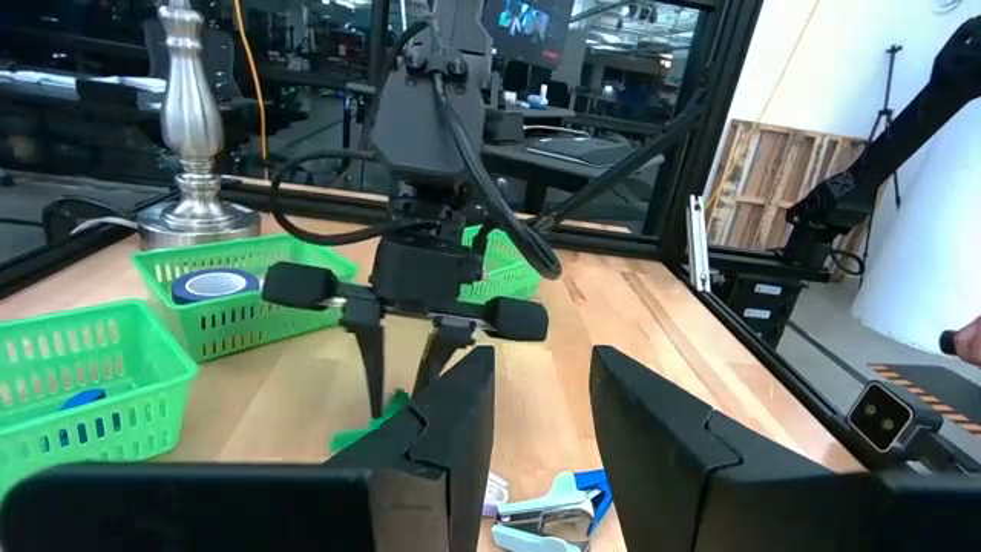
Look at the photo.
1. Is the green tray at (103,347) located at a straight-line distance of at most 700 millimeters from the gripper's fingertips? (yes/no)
Yes
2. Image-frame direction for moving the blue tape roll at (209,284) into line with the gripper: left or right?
Right
